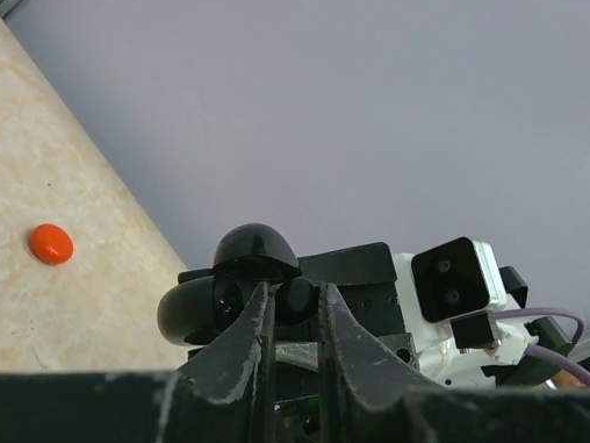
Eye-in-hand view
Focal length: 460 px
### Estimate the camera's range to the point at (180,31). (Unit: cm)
From where the picture was taken, the point at (180,31) is about 74.6 cm away.

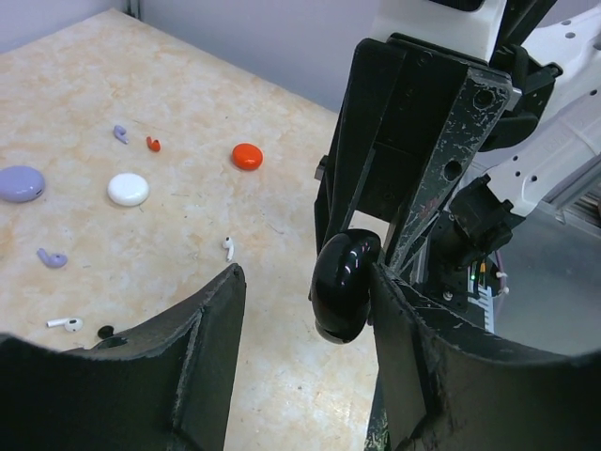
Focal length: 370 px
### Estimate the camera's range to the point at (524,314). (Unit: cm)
From where the picture was taken, the point at (524,314) is about 57.3 cm away.

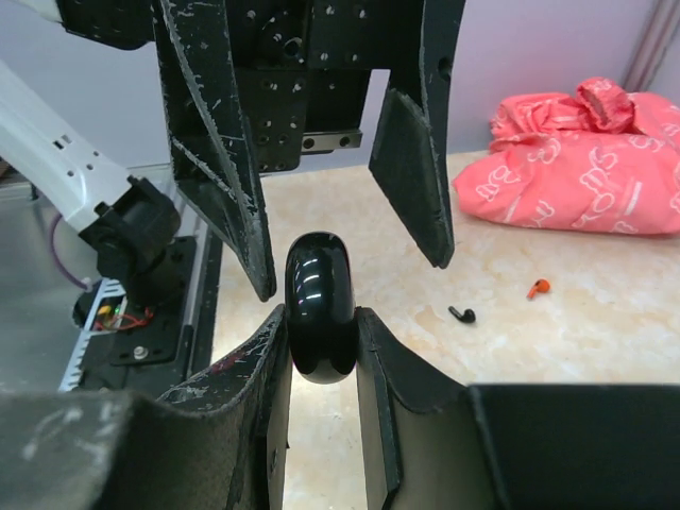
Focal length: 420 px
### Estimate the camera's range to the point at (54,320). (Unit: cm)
From where the picture was taken, the point at (54,320) is about 49.6 cm away.

